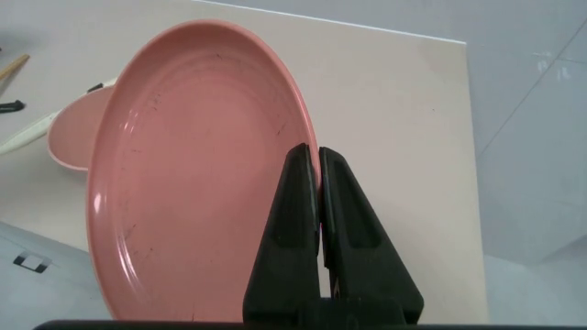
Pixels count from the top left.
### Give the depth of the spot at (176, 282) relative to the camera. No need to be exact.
17 cm

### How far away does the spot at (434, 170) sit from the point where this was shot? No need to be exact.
44 cm

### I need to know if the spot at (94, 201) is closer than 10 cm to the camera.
No

